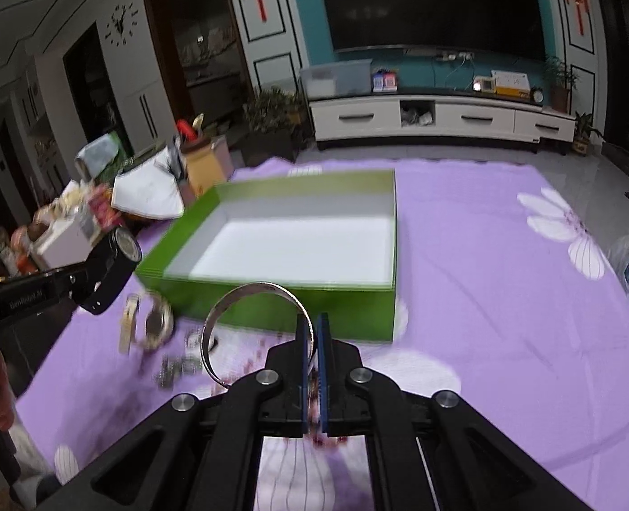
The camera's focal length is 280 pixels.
**Pick the farther one: pixel [129, 126] or pixel [317, 143].
1) pixel [129, 126] 2) pixel [317, 143]**
1

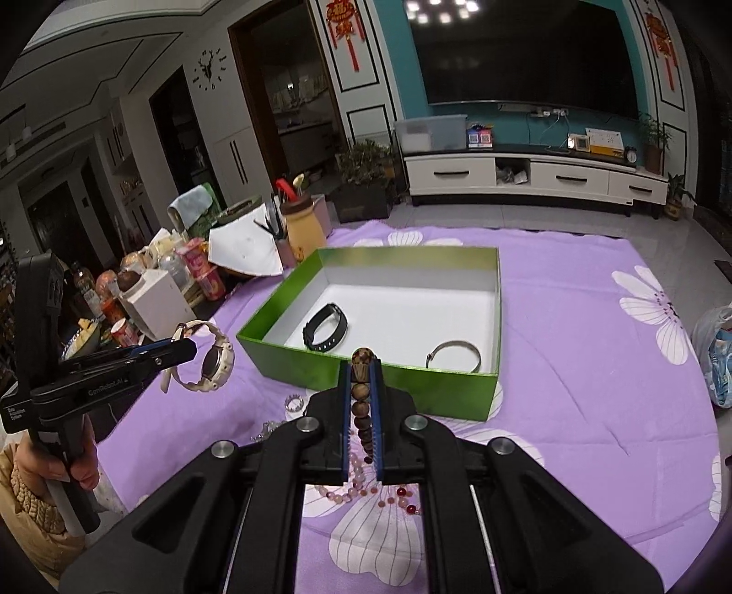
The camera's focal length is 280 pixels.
**Pick the farther one: pixel [328, 287] or pixel [452, 354].
1) pixel [328, 287] 2) pixel [452, 354]**
1

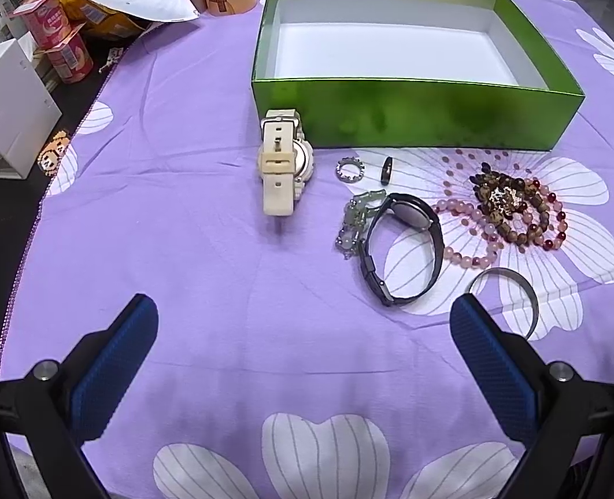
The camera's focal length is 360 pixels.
**Pick the farther one: pixel [531, 363] or pixel [349, 85].
1) pixel [531, 363] 2) pixel [349, 85]**
2

